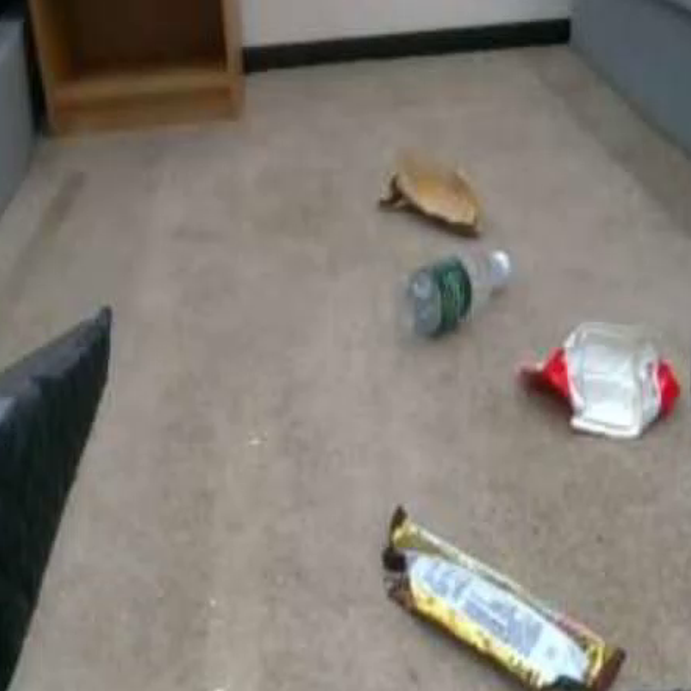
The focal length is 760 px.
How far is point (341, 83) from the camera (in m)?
1.79
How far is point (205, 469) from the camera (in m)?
0.77
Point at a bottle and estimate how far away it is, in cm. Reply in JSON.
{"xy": [454, 286], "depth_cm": 90.7}
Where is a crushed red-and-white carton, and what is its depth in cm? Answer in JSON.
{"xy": [616, 385], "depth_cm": 77.6}
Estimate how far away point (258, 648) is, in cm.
60.1
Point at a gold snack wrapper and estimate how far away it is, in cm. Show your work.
Pixel: (543, 646)
Edges: (472, 646), (514, 581)
Size in pixels = √((514 - 472)² + (646 - 581)²) = 77 px
True size ≈ 5.6 cm
Distance = focal length · true size / size in pixels = 760 · 5.6 / 77 = 55.3 cm
